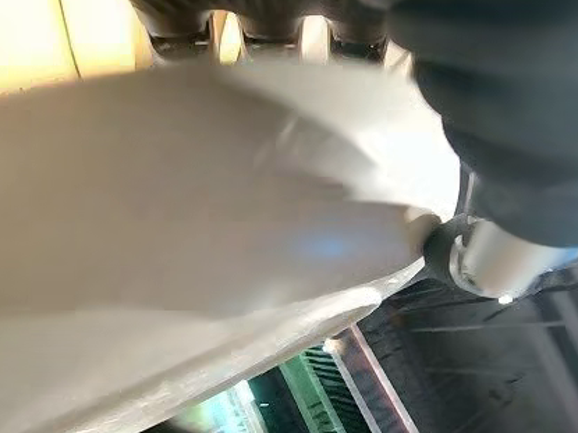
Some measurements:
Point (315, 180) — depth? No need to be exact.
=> 9 centimetres
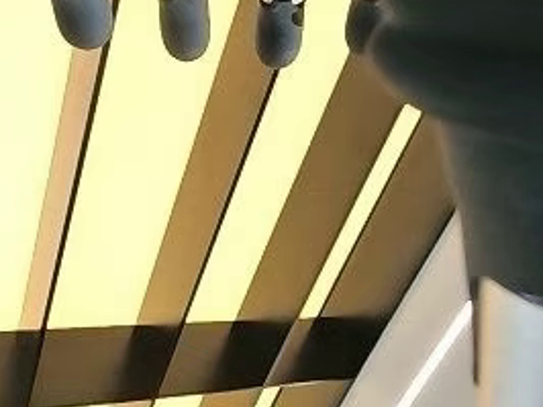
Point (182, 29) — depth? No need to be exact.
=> 18 centimetres
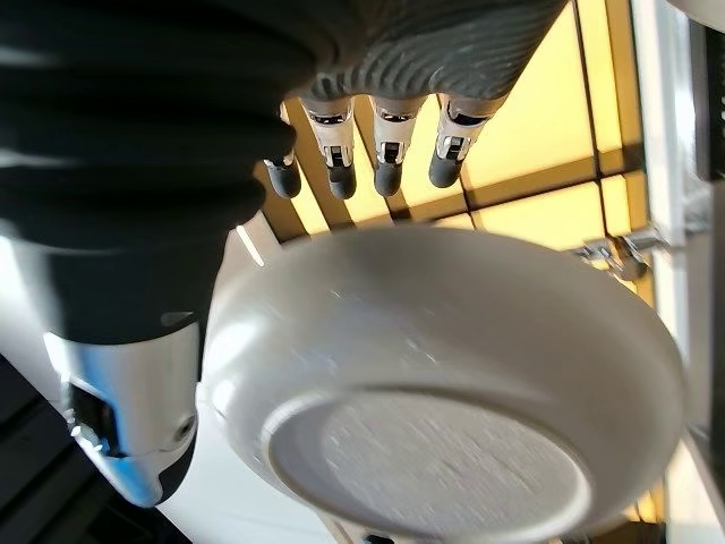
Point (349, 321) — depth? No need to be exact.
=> 15 centimetres
